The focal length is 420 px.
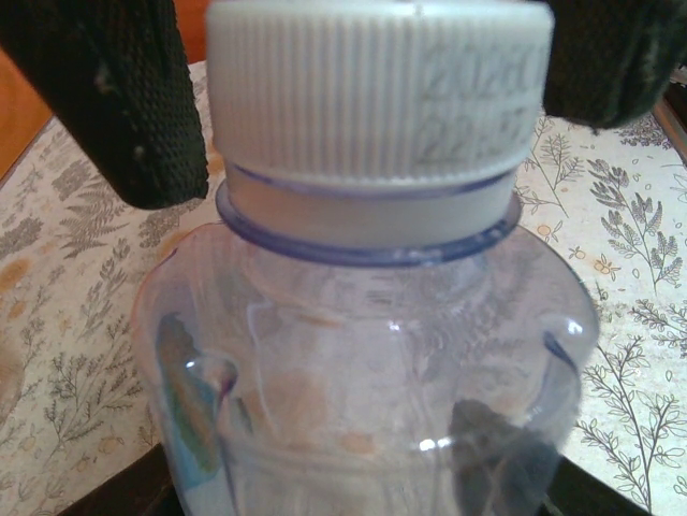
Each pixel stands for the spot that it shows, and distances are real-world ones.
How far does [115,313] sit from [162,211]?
4.41 inches

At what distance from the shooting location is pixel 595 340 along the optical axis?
0.22 m

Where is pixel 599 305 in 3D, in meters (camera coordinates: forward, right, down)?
(0.234, 0.144, 0.027)

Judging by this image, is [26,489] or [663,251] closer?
[663,251]

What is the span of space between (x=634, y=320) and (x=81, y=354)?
379 mm

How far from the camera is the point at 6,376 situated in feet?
1.09

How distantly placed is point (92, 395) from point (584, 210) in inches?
14.28

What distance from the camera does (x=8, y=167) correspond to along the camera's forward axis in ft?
1.97

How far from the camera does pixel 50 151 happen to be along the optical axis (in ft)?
1.83

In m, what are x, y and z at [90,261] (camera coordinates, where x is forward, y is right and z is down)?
(0.390, -0.238, 0.004)

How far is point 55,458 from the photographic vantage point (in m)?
0.28

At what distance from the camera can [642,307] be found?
227mm

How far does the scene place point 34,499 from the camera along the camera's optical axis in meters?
0.26

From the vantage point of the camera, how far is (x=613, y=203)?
27.1cm

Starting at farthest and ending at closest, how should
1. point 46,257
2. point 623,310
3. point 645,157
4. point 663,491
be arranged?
point 46,257 → point 645,157 → point 623,310 → point 663,491

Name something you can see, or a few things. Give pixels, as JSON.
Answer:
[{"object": "ribbed white cap", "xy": [370, 87]}, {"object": "bluish-lilac clear bottle", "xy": [365, 367]}]

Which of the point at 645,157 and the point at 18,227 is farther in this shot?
the point at 18,227

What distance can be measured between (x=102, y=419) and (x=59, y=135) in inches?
18.47
